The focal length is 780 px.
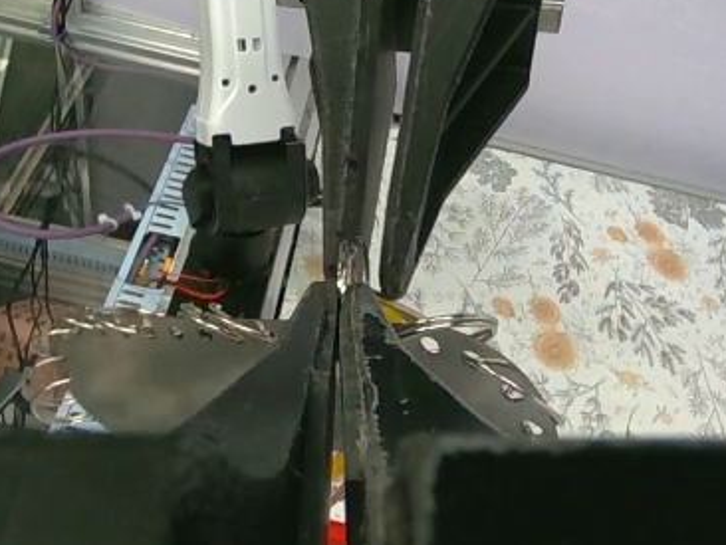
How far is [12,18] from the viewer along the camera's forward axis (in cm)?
79.2

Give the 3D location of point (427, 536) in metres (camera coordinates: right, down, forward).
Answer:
(0.003, 0.011, 0.034)

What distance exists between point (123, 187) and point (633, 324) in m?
0.472

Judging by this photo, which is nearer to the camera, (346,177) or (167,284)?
(346,177)

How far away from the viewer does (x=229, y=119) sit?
20.07 inches

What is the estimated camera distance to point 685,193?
0.844m

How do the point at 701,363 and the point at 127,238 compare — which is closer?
the point at 127,238

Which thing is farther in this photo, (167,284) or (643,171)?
(643,171)

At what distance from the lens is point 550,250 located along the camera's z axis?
2.440 feet

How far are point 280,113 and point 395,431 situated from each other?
0.463 m

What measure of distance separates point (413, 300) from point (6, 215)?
34.8 centimetres

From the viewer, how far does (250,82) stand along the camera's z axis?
0.507 m

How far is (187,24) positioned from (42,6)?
158 millimetres

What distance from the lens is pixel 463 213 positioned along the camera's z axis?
2.458ft

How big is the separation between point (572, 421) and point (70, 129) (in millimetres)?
517

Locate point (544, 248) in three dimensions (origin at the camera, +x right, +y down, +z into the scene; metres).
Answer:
(0.172, -0.023, 0.744)

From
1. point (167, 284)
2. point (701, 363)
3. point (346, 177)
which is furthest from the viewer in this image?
point (701, 363)

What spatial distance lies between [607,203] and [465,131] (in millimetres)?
655

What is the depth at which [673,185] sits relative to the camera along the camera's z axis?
2.874ft

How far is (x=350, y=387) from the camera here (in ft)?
0.322

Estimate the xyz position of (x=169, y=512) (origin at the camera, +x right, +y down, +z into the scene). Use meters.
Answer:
(-0.008, 0.010, 0.033)

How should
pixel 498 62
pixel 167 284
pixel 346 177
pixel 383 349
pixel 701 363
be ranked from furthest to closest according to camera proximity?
pixel 701 363 > pixel 167 284 > pixel 498 62 > pixel 346 177 > pixel 383 349

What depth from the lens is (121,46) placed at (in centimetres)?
80.4
